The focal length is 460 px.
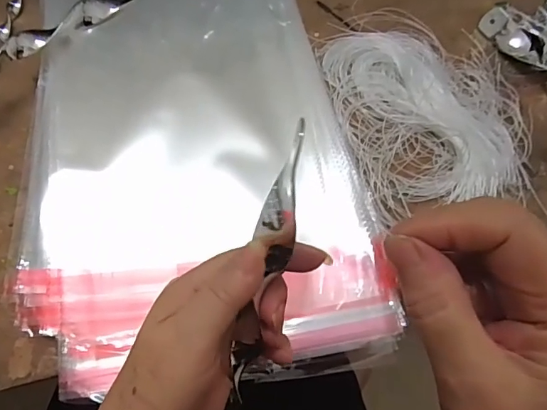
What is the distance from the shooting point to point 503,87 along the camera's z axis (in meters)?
0.448

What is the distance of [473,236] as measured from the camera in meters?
0.173

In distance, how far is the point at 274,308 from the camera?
246mm

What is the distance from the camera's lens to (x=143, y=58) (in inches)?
15.41

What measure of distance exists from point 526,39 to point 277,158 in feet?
0.968

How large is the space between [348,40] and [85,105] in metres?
0.254

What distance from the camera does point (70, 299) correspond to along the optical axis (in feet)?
0.967

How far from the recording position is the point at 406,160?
0.396 metres

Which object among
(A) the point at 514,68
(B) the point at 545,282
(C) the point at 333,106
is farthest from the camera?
(A) the point at 514,68

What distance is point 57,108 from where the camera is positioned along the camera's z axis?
13.86 inches

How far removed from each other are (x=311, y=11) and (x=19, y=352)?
39.7 centimetres

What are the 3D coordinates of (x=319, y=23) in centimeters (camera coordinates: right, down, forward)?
(4.4, -18.1, 45.7)

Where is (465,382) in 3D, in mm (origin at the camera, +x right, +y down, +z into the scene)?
(67, 63, 174)

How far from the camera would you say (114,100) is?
365 mm

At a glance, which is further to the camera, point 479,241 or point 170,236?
point 170,236

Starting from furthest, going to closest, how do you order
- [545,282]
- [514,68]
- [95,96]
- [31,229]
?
[514,68] → [95,96] → [31,229] → [545,282]

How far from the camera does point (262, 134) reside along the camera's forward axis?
0.372m

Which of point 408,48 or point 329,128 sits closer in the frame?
point 329,128

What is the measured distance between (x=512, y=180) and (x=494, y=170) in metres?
0.016

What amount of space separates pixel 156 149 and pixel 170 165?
18 millimetres

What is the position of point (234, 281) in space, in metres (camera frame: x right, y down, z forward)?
(-0.020, 0.036, 0.218)

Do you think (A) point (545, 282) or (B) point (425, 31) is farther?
(B) point (425, 31)

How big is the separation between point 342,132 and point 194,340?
0.243 metres
